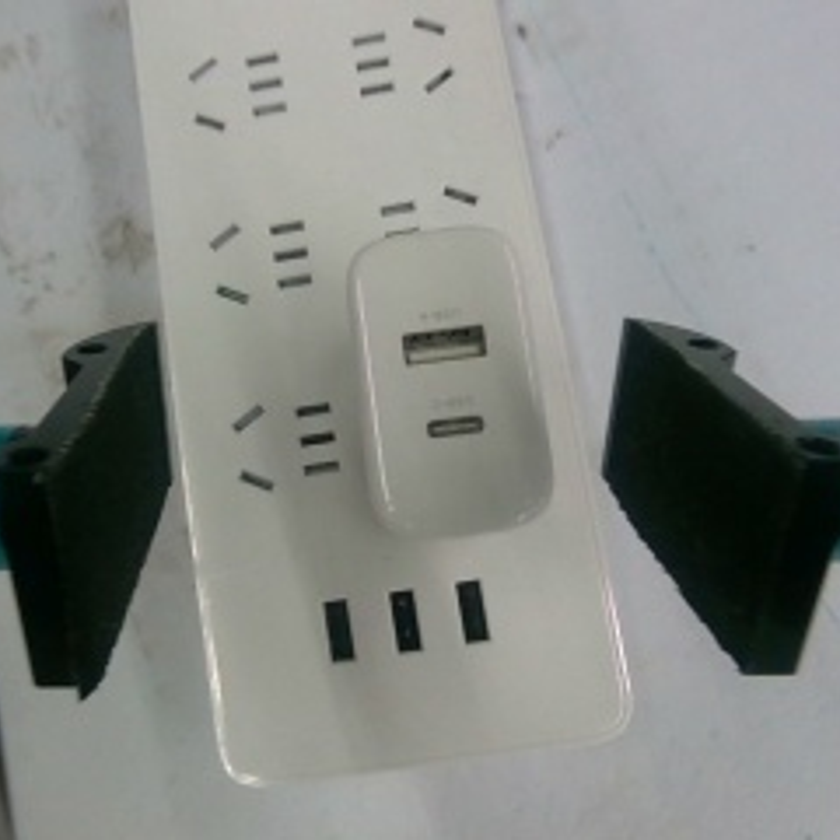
<question>If this image were projected onto a thin translucent screen, which side of the power strip would the white charger seem to be on, left or right, to someone standing beside the projector?</question>
<answer>right</answer>
<question>To place a cup beside the power strip on the side away from the white charger, should it go right or left of the power strip in the image?</question>
<answer>left</answer>
<question>Does `assert z(the power strip) >= z(the white charger)` pass, with z the distance along the camera's optical axis?</question>
<answer>yes</answer>
<question>If the rule is 'grab the power strip unless it is closer to the camera than the white charger', should the power strip be grabbed?</question>
<answer>yes</answer>
